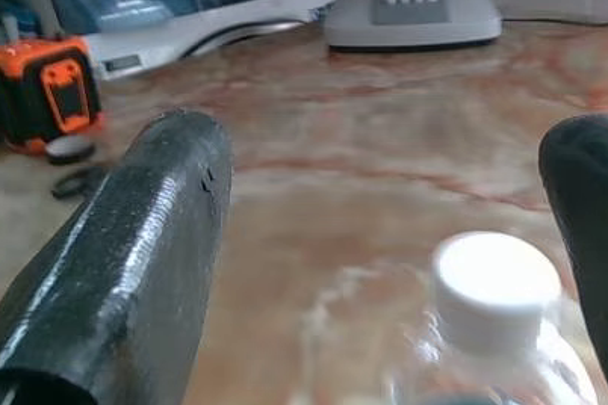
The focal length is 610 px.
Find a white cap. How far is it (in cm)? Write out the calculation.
Pixel: (496, 284)
Opposite edges: (433, 293), (560, 293)
Apparent size = 560 - 433 = 127 px
True size ≈ 3.1 cm
Depth = focal length * true size / apparent size = 610 * 3.1 / 127 = 14.9 cm
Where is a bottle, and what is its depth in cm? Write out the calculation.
Pixel: (492, 393)
Opposite edges: (407, 356), (576, 356)
Apparent size = 576 - 407 = 169 px
True size ≈ 4.5 cm
Depth = focal length * true size / apparent size = 610 * 4.5 / 169 = 16.2 cm
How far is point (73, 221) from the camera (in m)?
0.069
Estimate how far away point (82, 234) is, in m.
0.065
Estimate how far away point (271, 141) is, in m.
0.539
